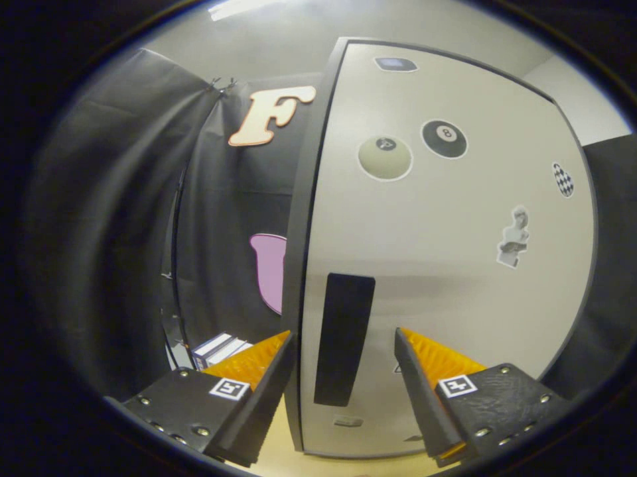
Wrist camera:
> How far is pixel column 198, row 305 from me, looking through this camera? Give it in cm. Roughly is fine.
69 cm
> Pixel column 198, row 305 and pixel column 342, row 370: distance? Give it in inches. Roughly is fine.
29 in
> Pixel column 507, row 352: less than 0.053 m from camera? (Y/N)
N
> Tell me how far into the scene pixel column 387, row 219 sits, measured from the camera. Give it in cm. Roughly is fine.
15 cm
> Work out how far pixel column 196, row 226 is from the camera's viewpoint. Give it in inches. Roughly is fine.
27 in
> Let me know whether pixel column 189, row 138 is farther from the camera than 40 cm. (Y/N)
Y
